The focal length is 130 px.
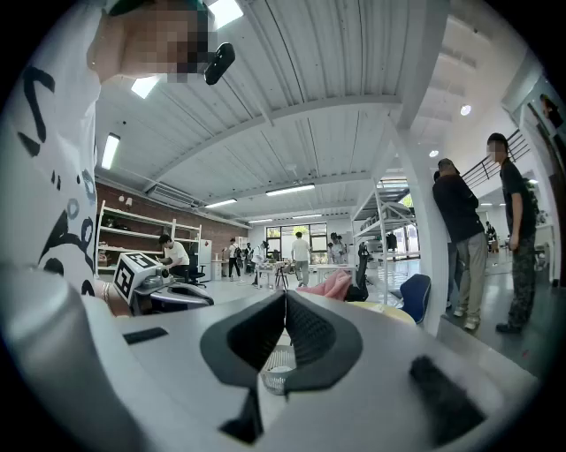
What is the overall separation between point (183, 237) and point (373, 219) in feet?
17.91

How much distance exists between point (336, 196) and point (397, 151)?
9.855ft

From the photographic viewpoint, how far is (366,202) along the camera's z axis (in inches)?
76.86

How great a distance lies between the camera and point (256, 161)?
101.18 inches

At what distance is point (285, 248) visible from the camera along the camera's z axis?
5.16m

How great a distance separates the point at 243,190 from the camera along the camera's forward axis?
3809 millimetres

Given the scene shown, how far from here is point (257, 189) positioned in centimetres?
367.4

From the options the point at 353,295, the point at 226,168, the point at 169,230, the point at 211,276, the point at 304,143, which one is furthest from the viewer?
the point at 211,276

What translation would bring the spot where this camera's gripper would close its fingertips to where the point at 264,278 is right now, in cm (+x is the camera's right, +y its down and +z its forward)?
(-78.8, 193.0, 459.3)

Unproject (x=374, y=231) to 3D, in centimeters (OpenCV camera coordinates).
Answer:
(168.0, 13.0, 228.3)

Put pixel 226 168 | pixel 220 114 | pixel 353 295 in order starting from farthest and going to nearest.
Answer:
pixel 226 168 → pixel 353 295 → pixel 220 114

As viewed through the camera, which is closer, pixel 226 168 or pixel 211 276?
pixel 226 168

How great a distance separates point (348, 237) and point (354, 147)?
3.83 metres

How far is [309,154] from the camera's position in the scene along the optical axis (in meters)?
2.40

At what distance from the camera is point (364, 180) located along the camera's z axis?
292.7 centimetres

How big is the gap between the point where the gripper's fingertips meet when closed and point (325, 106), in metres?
1.90

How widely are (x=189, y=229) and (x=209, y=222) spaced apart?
1122mm

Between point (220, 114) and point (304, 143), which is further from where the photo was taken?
point (304, 143)

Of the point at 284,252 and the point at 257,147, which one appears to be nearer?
the point at 257,147

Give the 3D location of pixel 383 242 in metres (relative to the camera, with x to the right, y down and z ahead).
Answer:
(1.140, 0.205, 1.367)

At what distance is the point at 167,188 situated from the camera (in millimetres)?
2926

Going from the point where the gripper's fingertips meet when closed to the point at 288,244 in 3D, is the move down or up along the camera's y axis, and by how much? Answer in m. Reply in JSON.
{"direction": "down", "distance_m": 0.730}

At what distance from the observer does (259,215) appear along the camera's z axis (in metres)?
5.08

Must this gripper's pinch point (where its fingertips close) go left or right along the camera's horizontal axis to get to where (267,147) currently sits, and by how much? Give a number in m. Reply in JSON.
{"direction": "left", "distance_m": 0.334}

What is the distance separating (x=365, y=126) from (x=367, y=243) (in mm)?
2152

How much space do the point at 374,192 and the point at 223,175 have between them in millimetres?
3119

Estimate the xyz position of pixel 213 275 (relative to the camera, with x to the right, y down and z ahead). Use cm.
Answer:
(-280.0, 196.3, 458.7)
